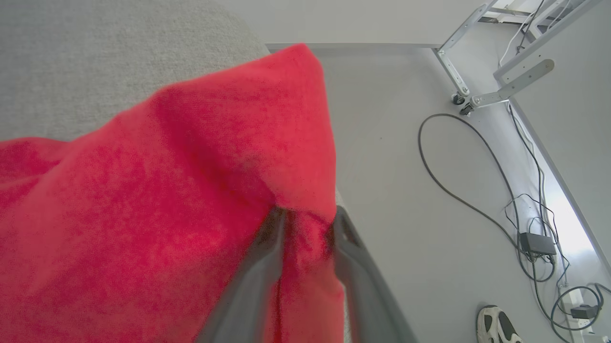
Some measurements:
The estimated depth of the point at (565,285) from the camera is 24.6 in.
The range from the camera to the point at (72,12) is 7.2 in.
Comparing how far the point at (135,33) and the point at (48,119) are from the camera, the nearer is the point at (48,119).
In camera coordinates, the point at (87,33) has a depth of 7.0 in.
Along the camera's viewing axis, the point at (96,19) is 7.3 in out.
